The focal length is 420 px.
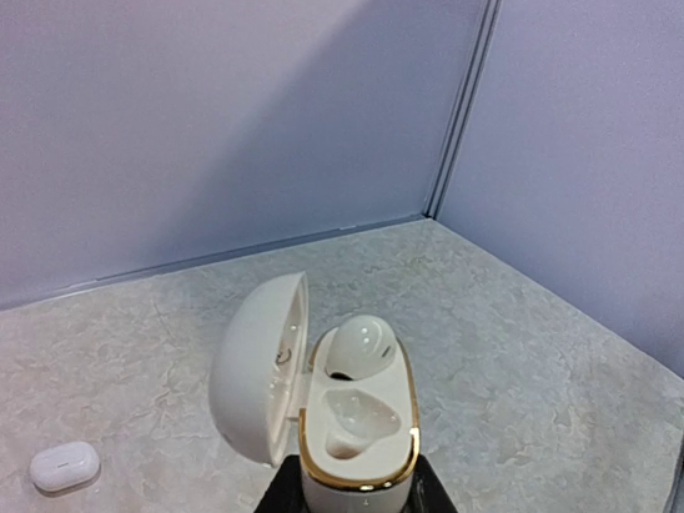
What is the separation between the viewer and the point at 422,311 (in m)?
0.65

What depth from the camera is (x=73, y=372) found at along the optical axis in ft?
1.29

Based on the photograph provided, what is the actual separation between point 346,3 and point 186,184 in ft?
1.25

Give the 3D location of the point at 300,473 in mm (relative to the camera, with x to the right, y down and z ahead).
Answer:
(-9, 46, 82)

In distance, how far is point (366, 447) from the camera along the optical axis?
0.07 m

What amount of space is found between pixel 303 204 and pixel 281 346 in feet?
2.29

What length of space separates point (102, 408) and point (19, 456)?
104mm

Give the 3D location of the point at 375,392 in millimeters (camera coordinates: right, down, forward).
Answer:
(6, 27, 81)

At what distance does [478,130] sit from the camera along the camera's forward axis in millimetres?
928

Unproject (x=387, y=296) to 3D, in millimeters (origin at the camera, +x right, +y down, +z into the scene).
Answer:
(71, 63, 664)

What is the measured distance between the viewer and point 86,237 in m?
0.52

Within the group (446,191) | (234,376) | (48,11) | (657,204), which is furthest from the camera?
(446,191)

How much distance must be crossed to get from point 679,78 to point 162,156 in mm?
894

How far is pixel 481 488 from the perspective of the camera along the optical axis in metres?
0.38

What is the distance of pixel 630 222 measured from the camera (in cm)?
70.4

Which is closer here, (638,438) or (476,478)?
(476,478)

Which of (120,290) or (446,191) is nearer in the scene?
(120,290)

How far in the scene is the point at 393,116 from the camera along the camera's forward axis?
0.81 m

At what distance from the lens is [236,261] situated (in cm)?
65.9

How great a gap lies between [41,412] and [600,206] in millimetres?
957

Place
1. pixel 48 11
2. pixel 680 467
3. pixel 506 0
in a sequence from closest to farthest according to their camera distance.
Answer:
pixel 48 11
pixel 680 467
pixel 506 0

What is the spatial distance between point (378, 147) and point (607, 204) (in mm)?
479

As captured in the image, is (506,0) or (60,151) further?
(506,0)
